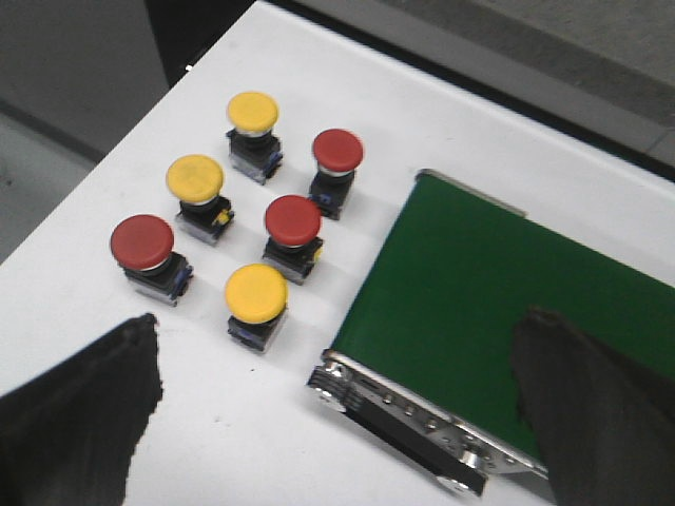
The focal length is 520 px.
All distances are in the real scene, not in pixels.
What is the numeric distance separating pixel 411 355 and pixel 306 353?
0.09 metres

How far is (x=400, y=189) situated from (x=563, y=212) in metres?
0.14

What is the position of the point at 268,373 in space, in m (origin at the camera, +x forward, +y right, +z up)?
(0.365, -0.049, -0.101)

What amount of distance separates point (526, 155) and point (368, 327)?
0.847 feet

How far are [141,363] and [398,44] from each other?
48.8 cm

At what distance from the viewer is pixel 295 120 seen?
1.555ft

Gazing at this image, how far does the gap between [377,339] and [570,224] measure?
0.759ft

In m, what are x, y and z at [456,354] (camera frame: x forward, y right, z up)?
(0.314, 0.071, -0.076)

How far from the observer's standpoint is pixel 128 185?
427mm

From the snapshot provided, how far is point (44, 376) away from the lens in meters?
0.07

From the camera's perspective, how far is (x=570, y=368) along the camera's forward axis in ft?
0.29

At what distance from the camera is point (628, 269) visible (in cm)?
35.3

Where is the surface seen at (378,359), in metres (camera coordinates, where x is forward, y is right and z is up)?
(0.307, 0.024, -0.077)

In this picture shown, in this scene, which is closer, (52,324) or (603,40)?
(52,324)

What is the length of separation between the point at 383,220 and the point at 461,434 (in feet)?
0.60

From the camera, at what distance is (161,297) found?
0.37 meters

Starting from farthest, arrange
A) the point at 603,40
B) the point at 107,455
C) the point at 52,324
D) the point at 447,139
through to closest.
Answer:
the point at 447,139 > the point at 603,40 > the point at 52,324 > the point at 107,455

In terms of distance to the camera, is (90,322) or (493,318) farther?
(90,322)

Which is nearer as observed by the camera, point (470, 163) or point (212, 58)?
point (470, 163)

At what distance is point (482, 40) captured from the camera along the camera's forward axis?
463 mm

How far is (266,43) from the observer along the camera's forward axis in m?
0.52

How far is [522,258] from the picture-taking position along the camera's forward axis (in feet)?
1.15

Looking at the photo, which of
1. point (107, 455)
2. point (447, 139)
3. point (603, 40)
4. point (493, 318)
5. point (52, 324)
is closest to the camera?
point (107, 455)
